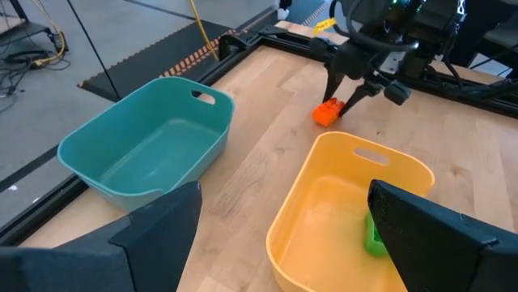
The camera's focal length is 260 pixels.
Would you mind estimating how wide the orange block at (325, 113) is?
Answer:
About 4 cm.
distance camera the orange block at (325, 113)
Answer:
I'd say 46 cm.
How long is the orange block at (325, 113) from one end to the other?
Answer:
I make the orange block at (325, 113) about 6 cm.
